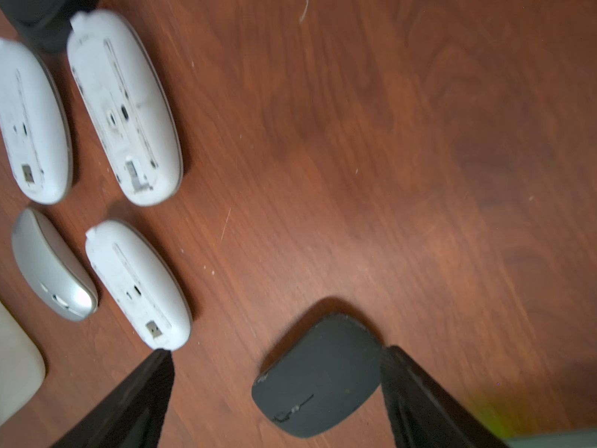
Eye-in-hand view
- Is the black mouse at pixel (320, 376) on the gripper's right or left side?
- Right, I think.
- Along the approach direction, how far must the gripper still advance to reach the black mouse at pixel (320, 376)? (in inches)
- Roughly 2.1 in ahead of the tips.
